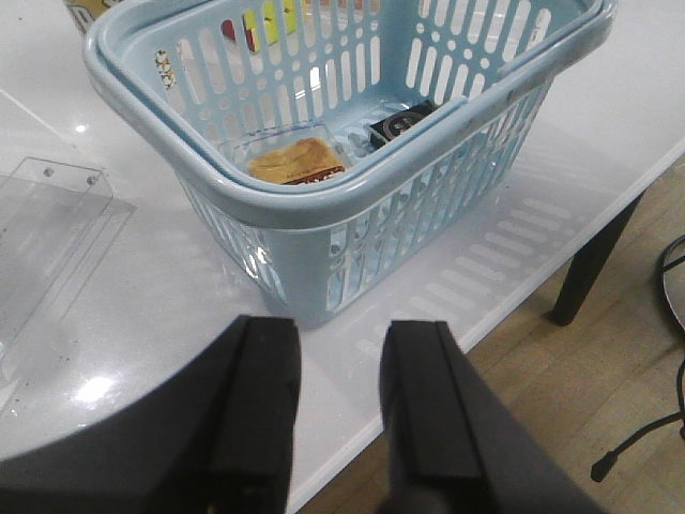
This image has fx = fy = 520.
farther from camera: the surface at (539, 364) or the surface at (435, 392)?
surface at (539, 364)

farther from camera: the surface at (17, 135) or the surface at (113, 224)?
surface at (17, 135)

farther from camera: the surface at (341, 31) or the surface at (290, 274)?
surface at (341, 31)

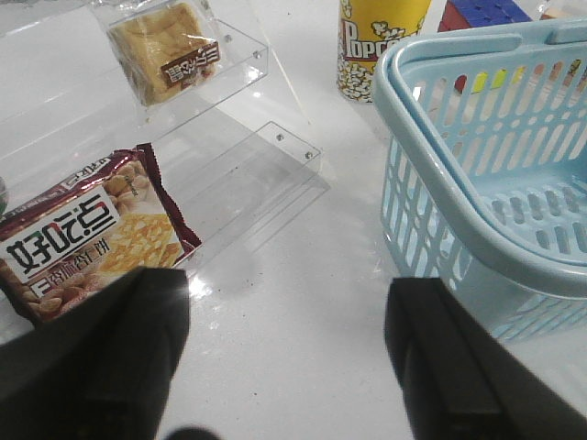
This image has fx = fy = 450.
farther from camera: the surface at (333, 302) or the surface at (487, 399)?
surface at (333, 302)

farther from camera: the surface at (269, 146) or the surface at (445, 159)?
surface at (269, 146)

farther from camera: the surface at (333, 341) or the surface at (96, 344)?
surface at (333, 341)

